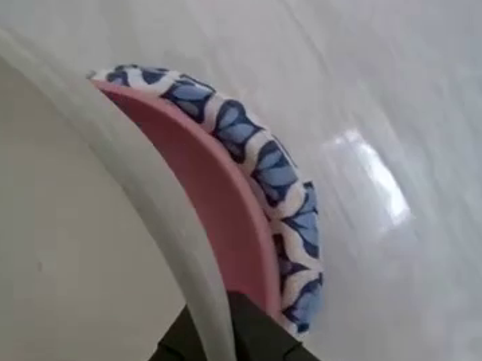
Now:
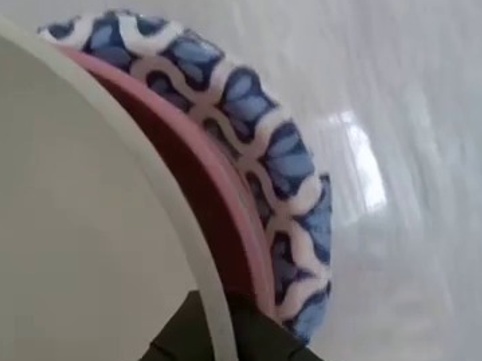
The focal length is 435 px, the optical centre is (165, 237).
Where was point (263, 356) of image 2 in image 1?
on the gripper
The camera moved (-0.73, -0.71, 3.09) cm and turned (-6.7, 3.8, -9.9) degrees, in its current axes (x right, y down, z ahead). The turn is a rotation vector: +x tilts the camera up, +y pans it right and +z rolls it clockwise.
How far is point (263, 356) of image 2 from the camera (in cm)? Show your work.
In image 1: it moves with the camera, so can't triangulate
Depth ≈ 7.1 cm
